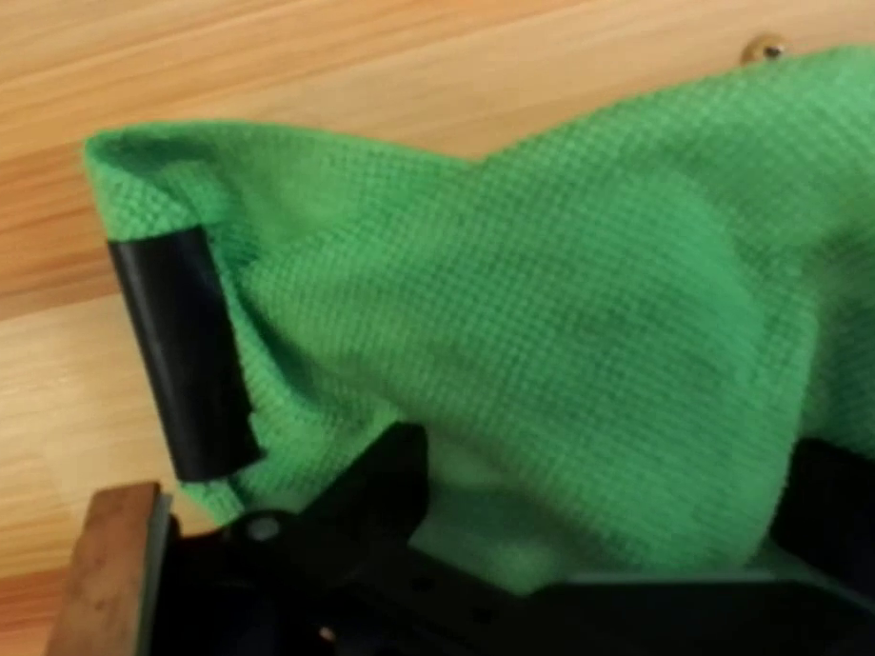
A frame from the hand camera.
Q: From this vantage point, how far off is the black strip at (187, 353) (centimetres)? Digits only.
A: 14.2
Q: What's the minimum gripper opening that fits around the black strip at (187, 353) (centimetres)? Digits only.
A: 1.8
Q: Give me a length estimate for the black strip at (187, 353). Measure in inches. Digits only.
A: 2.0
